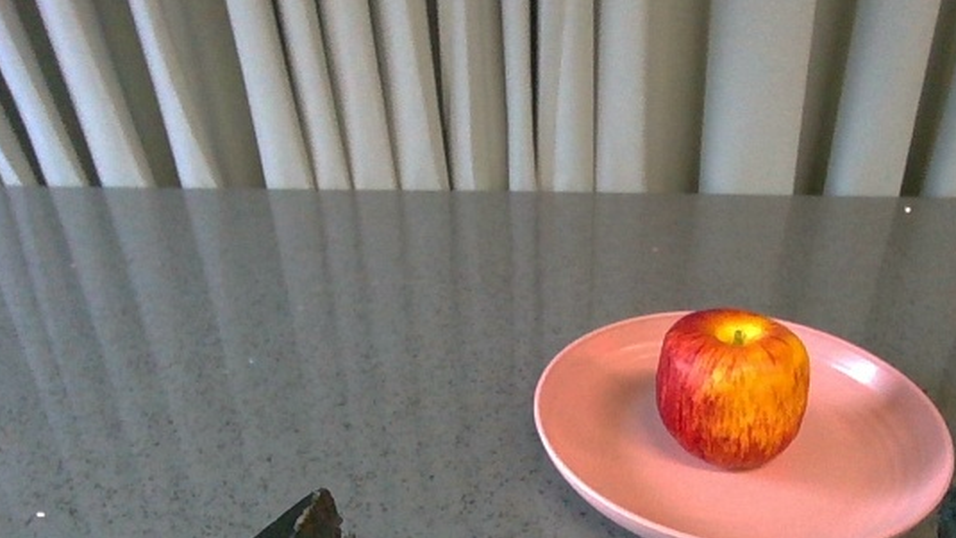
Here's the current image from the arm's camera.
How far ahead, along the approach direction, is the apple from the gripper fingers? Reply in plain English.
Approximately 18.0 cm.
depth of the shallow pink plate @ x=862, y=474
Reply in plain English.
Estimated at 33.4 cm.
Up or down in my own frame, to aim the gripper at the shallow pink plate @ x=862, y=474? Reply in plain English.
It's down in the gripper's frame.
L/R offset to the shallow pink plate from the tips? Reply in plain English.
Something like 13.2 cm right.
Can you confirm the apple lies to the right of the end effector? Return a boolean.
true
